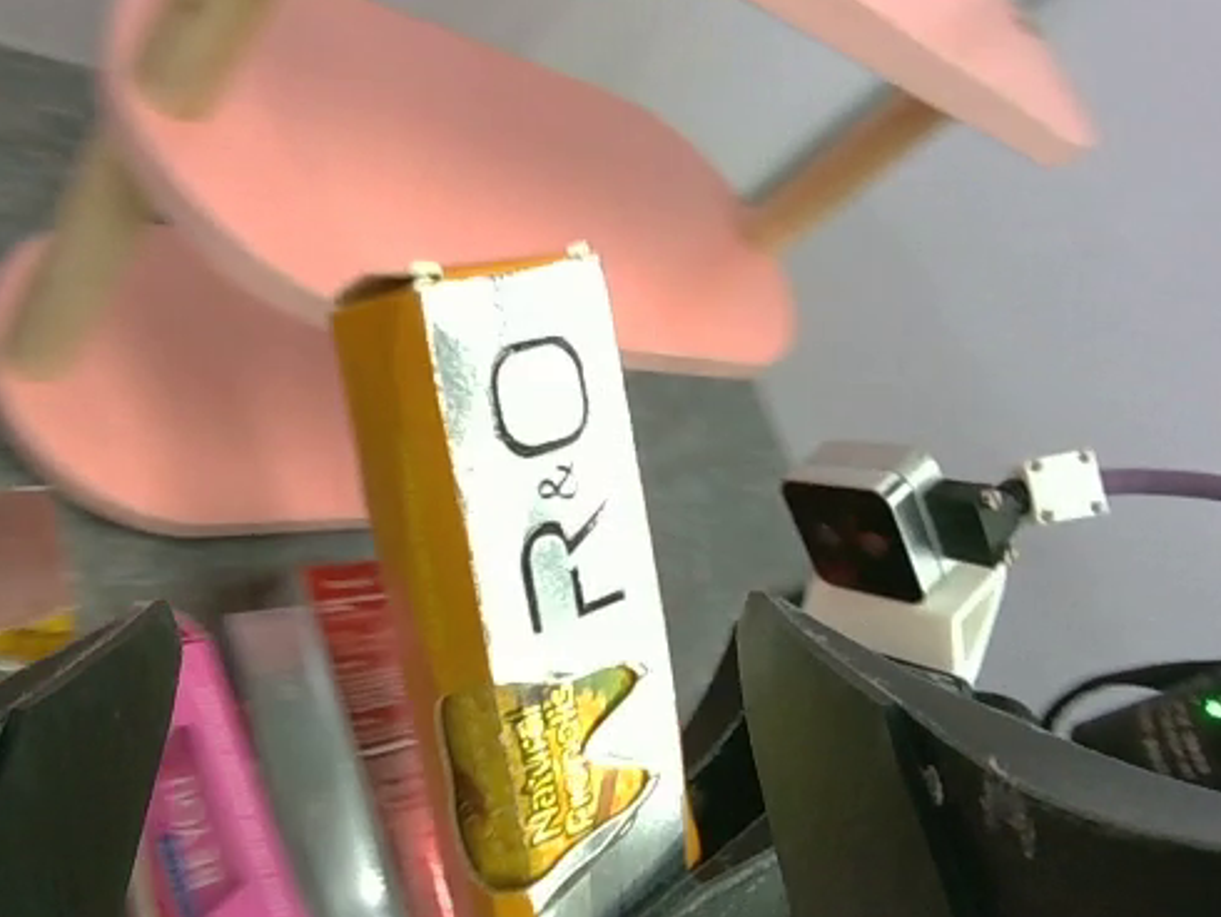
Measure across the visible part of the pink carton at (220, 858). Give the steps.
Physical size ~ 4.5 cm
Edge pixels: (159, 879), (277, 839)
Size in the image = sqrt((277 - 159)**2 + (879 - 839)**2) = 125 px
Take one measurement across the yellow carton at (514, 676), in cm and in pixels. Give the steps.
Physical size ~ 5.9 cm
Edge pixels: (413, 697), (665, 647)
Size in the image = sqrt((665 - 413)**2 + (697 - 647)**2) = 257 px
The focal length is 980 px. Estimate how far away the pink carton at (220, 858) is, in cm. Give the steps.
Distance from the camera = focal length * physical size / size in the image = 980 * 4.5 / 125 = 35.3 cm
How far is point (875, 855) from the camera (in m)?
0.100
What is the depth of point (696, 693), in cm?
66.0
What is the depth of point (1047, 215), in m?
0.768
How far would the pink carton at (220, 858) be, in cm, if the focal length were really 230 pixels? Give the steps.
Distance from the camera = focal length * physical size / size in the image = 230 * 4.5 / 125 = 8.3 cm
